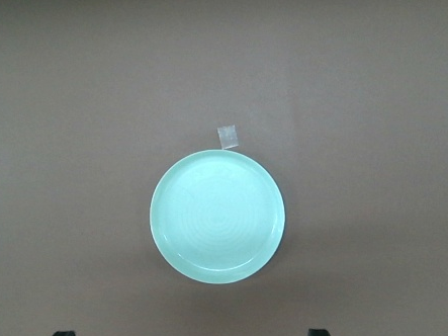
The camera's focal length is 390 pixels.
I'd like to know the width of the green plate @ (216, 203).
18.4 cm
